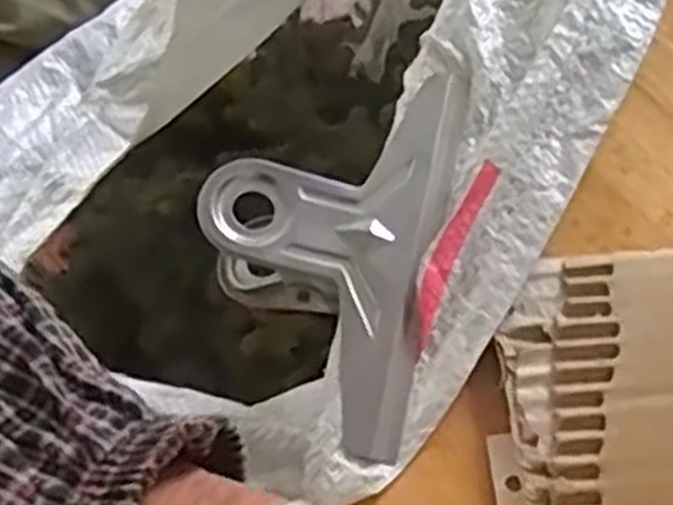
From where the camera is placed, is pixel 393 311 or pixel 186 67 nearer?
pixel 393 311

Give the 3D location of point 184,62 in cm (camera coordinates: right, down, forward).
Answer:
(-8.1, -10.1, 50.5)

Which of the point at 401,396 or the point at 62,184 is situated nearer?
the point at 401,396

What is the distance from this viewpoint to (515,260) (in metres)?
0.265

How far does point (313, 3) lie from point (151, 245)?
264 mm

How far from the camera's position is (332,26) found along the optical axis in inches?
28.22

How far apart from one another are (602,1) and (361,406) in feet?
0.508

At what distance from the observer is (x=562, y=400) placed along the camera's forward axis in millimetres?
247

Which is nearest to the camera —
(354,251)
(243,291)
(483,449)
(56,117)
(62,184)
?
(483,449)

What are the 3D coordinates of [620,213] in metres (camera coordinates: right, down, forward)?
(0.085, -0.012, 0.280)

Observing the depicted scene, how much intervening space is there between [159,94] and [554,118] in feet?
0.891

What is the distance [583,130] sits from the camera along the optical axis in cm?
28.4

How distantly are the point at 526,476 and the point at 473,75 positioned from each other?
0.433 feet

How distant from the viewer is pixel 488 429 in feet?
0.816

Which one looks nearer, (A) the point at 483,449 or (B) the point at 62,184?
(A) the point at 483,449

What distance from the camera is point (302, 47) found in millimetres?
649

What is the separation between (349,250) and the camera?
27.7 cm

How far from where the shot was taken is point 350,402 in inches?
10.03

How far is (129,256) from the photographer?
53.5cm

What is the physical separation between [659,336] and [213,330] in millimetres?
299

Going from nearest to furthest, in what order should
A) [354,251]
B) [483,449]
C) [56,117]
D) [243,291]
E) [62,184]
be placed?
[483,449]
[354,251]
[243,291]
[62,184]
[56,117]

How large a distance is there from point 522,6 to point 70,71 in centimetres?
29.1

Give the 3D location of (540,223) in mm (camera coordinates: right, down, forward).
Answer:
(59, -8, 269)
